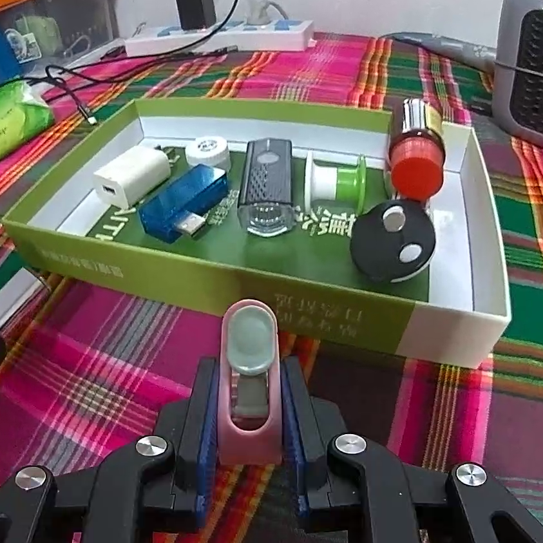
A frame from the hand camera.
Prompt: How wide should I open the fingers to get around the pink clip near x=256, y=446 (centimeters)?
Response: 1.7 centimeters

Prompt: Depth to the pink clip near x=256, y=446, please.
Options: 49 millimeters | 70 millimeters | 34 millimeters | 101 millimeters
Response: 101 millimeters

